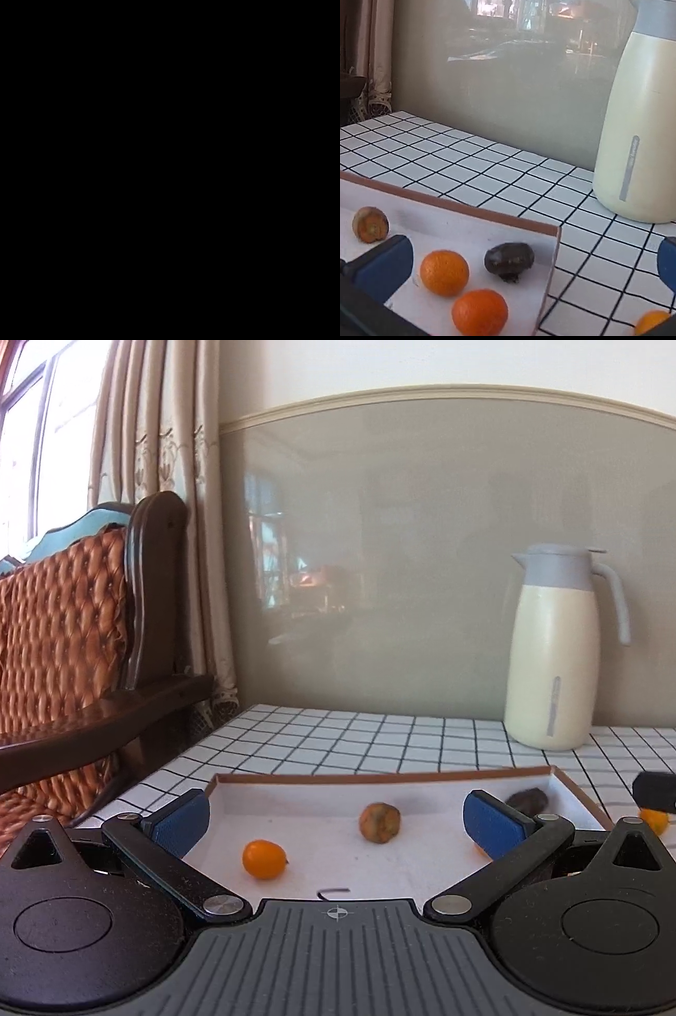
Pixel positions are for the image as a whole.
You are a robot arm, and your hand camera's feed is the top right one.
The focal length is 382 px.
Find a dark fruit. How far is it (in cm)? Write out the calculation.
Position in the image: (509, 259)
Opposite edges: (494, 275), (524, 242)
Size in the image = √((524 - 494)² + (275 - 242)²) = 45 px
Actual size ≈ 3.8 cm
Distance = focal length × actual size / size in the image = 382 × 3.8 / 45 = 32.3 cm
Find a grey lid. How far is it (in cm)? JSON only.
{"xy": [675, 14], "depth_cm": 37.7}
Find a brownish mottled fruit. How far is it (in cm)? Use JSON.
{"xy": [370, 223], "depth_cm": 33.3}
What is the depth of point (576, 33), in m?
0.576
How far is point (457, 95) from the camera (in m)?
0.713
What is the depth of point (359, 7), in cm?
69.3
